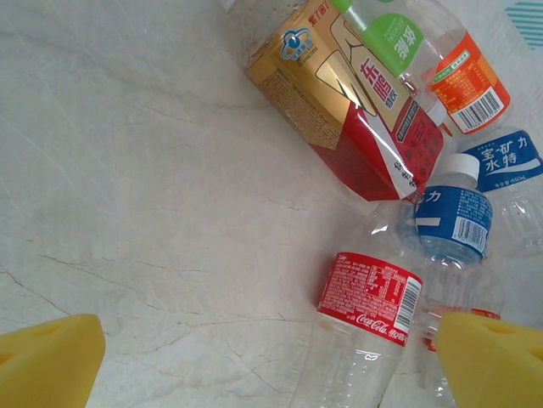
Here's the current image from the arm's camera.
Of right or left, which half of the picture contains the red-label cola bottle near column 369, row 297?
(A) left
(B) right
(B) right
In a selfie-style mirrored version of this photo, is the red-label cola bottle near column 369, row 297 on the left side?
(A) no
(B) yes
(B) yes
